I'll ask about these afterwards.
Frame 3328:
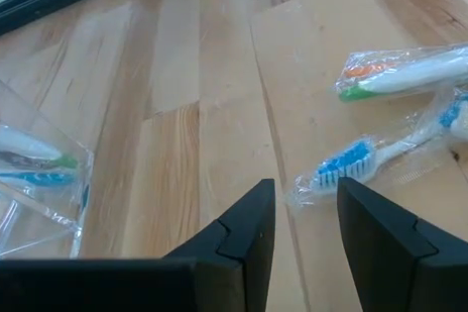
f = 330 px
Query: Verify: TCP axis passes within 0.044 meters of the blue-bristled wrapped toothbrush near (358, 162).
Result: Yes
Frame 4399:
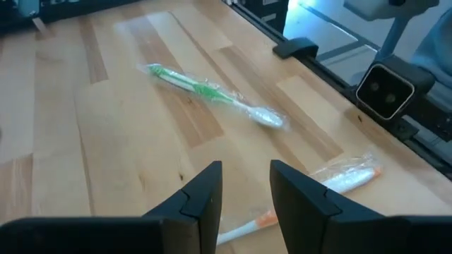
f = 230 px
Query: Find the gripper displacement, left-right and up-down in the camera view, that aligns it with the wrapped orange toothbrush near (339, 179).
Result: 0.085 meters to the right, then 0.051 meters down
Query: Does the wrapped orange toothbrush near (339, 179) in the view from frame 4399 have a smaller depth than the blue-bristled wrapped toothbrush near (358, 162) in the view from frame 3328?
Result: No
